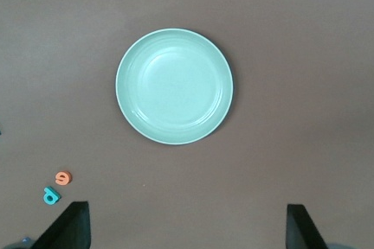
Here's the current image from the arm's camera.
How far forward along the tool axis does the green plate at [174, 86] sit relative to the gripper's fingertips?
43.0 centimeters
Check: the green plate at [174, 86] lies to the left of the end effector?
yes
